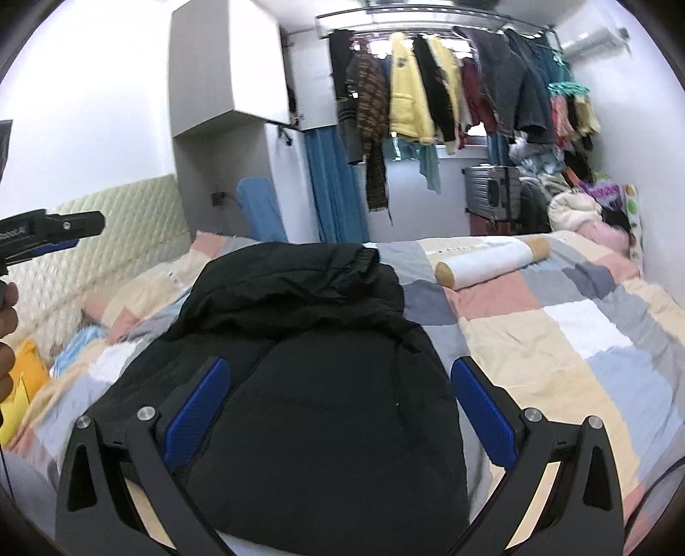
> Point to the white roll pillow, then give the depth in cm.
(488, 261), 57 centimeters
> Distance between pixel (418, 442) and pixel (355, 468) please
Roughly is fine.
roughly 7 centimeters
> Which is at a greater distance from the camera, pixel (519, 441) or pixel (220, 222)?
Pixel (220, 222) is the more distant one.
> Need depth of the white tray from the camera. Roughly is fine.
I can't tell, because I don't see any white tray.
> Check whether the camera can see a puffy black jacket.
yep
